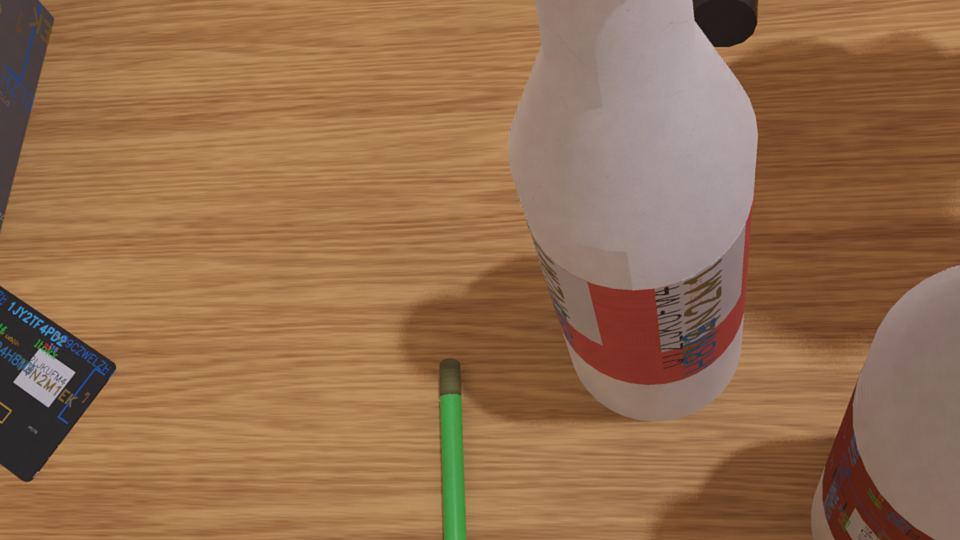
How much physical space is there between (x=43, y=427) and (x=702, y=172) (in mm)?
290

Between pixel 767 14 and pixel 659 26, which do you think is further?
pixel 767 14

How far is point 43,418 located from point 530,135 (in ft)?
0.859

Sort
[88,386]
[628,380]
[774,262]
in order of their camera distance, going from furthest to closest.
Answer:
[88,386], [774,262], [628,380]

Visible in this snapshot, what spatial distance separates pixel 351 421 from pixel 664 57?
22.3cm

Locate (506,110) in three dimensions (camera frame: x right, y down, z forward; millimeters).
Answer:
(11, -64, 442)

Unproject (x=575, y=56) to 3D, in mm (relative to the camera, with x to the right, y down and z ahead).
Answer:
(19, -41, 216)

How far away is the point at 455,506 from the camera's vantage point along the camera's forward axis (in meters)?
0.373

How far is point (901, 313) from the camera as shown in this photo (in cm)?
23.0

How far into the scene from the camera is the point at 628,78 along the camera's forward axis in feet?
0.716

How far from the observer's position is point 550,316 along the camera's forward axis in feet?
1.322

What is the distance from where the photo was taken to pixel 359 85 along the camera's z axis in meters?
0.461

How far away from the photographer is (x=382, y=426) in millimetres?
397

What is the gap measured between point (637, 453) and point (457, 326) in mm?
80

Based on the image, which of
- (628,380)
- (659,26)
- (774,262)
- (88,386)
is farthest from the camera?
(88,386)

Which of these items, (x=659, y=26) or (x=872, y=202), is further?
(x=872, y=202)

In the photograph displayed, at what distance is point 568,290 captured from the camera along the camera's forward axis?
296mm

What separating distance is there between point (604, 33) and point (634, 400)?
180 millimetres

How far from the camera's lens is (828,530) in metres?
0.321

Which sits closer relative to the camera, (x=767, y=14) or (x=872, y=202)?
(x=872, y=202)

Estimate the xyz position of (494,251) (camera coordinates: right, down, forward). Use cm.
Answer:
(0.5, -0.7, 41.8)

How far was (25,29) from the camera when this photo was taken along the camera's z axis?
0.485 meters

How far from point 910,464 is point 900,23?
0.255 metres
